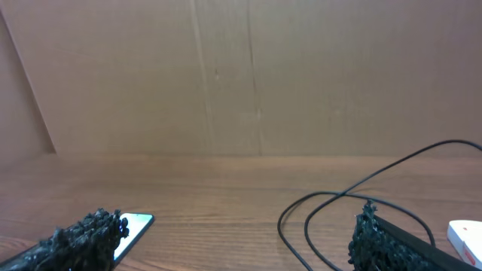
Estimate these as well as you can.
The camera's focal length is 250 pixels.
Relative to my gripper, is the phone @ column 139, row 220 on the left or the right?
left
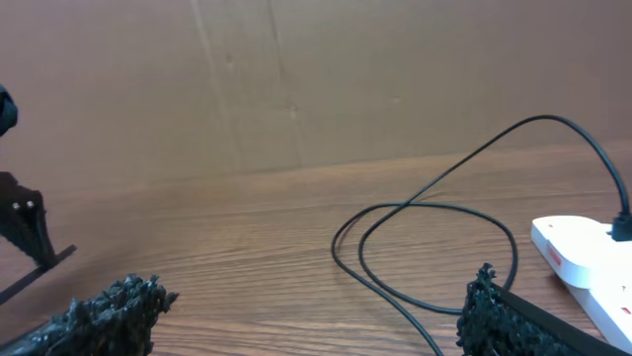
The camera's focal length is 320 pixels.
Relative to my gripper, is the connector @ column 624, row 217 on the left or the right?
right
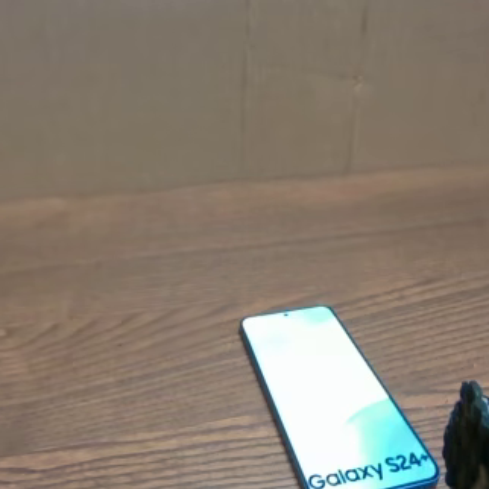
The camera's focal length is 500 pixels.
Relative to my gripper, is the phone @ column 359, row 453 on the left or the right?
right
